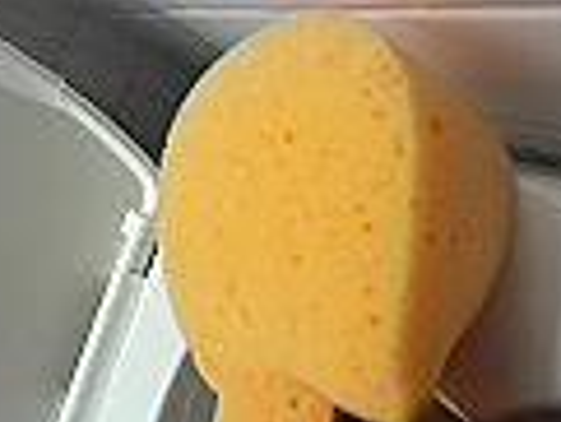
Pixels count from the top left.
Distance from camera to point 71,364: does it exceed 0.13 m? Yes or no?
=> Yes
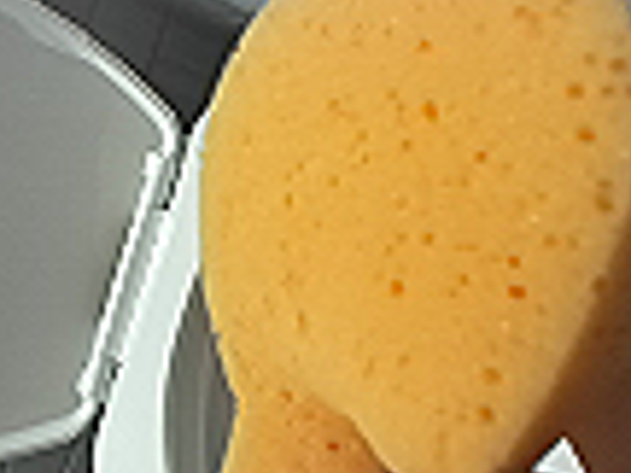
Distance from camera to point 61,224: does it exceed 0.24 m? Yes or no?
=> Yes
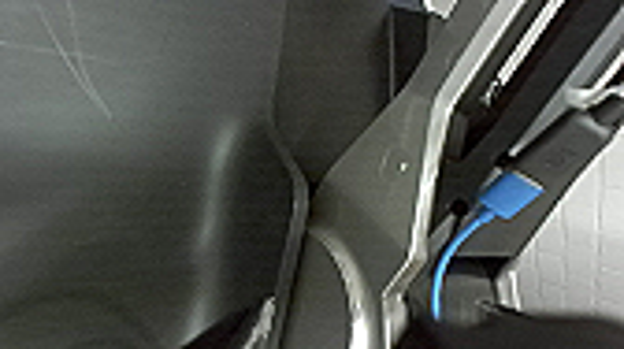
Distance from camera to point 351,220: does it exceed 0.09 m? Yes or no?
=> Yes
